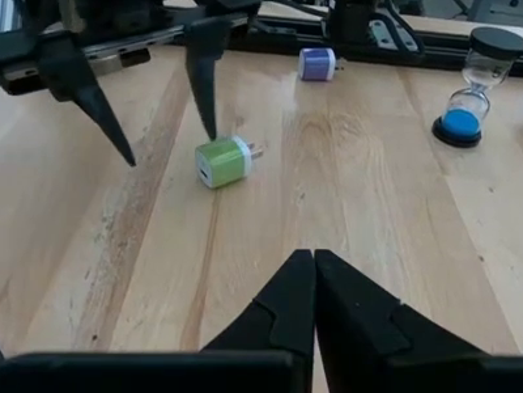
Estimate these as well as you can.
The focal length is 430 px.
In image pixel coordinates, with x growing rightward, does the purple block at (317, 63) have a larger x value than the blue-sand hourglass at (464, 101)?
1) yes 2) no
2)
If the blue-sand hourglass at (464, 101) and the small green plug block at (222, 161) traded places, would the blue-sand hourglass at (464, 101) then be on the right or left of the small green plug block at (222, 161) in the photo?
1) right 2) left
2)
To line the small green plug block at (222, 161) up horizontally with the purple block at (317, 63) in the image, which way should it slide, right or left?
1) right 2) left
1)
A caption banner slides in from one edge of the photo. From which edge, bottom or top, must it come to cover the small green plug block at (222, 161) before the purple block at (317, 63)?
1) bottom 2) top
1)
